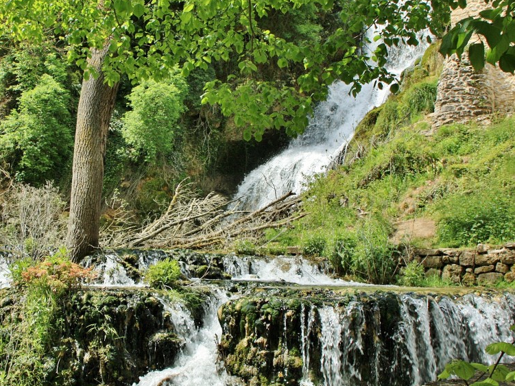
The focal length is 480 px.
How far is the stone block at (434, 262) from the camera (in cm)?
814.1
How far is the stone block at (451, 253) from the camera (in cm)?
793.8
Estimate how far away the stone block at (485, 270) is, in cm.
752.0
